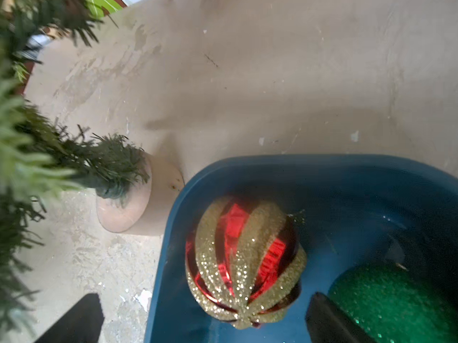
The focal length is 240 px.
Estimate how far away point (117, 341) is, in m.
0.247
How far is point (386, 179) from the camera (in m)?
0.122
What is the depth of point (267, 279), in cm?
12.3
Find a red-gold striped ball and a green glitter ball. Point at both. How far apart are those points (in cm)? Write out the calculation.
Red-gold striped ball: at (243, 265), depth ≈ 12.2 cm
Green glitter ball: at (399, 317), depth ≈ 10.4 cm
Difference across the image ≈ 6.6 cm
Depth difference = 12.2 - 10.4 = 1.8 cm
Distance = sqrt(difference across the image^2 + depth difference^2) = sqrt(6.6^2 + 1.8^2) = 6.8 cm
